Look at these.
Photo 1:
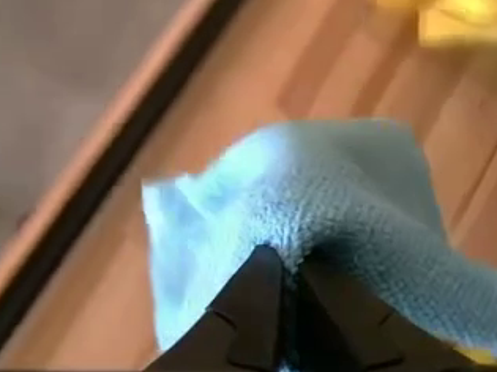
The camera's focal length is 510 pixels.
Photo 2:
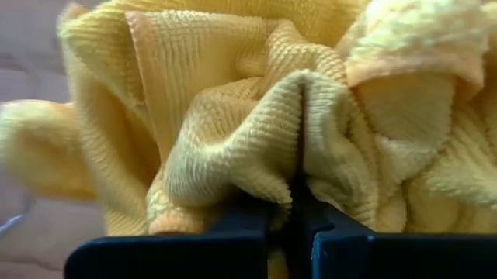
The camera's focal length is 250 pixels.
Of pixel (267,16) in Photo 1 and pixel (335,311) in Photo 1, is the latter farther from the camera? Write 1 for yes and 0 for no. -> 0
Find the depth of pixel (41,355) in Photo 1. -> Maybe 358 mm.
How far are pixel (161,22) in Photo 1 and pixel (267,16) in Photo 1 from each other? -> 1135 mm or so.
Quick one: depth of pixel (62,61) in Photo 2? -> Roughly 167 mm.
